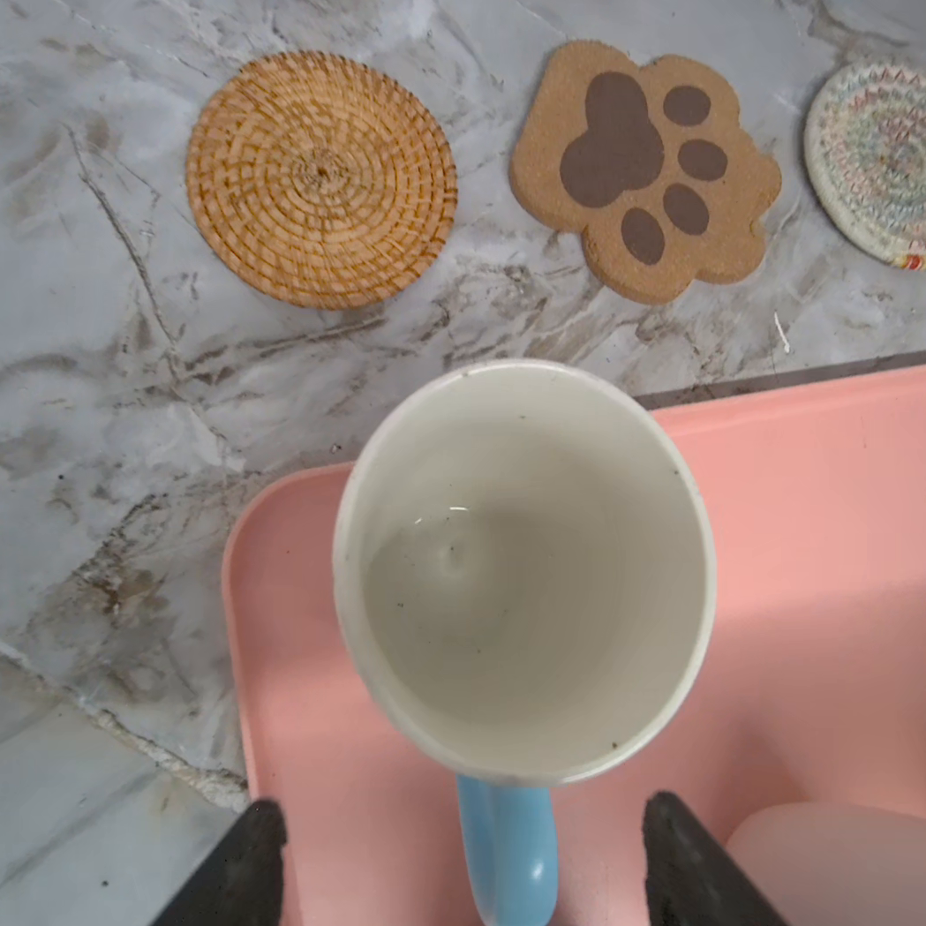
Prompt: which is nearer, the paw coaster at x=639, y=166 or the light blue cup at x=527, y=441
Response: light blue cup

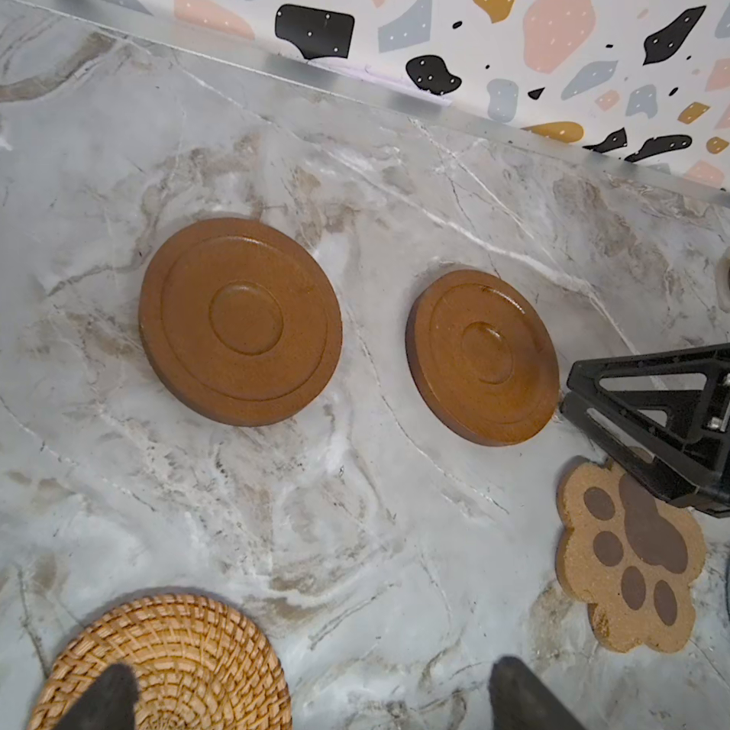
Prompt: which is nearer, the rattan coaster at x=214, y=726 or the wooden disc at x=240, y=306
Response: rattan coaster

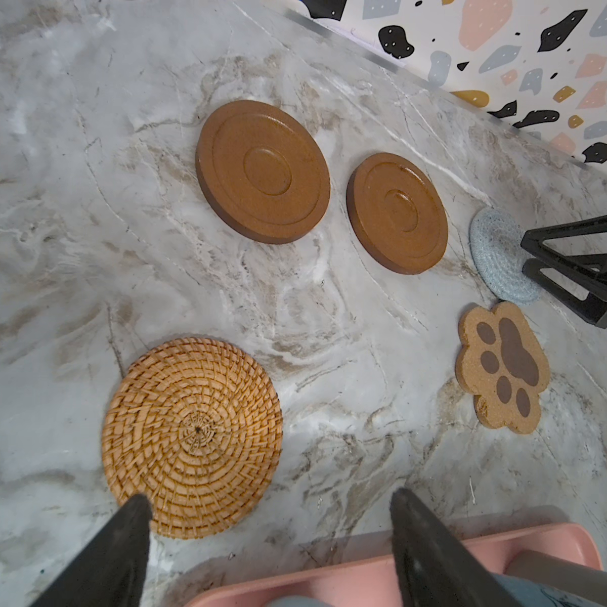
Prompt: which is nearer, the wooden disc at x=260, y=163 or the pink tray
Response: pink tray

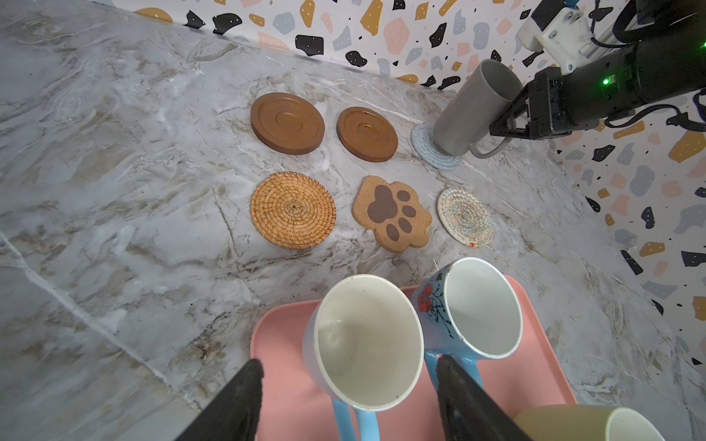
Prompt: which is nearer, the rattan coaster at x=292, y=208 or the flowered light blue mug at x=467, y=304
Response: flowered light blue mug

